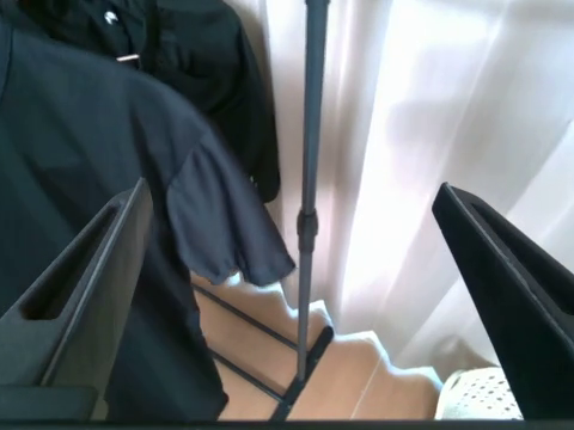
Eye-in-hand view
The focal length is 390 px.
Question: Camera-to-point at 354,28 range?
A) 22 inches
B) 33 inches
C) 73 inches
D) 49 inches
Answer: A

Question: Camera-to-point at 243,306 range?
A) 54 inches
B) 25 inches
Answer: A

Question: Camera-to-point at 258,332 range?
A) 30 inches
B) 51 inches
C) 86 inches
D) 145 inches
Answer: B

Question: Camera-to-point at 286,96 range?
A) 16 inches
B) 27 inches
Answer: B

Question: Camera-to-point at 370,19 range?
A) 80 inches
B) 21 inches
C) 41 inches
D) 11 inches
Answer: B

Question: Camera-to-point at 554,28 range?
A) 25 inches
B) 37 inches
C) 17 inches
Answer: C

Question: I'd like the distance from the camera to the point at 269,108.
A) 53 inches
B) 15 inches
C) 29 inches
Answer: C

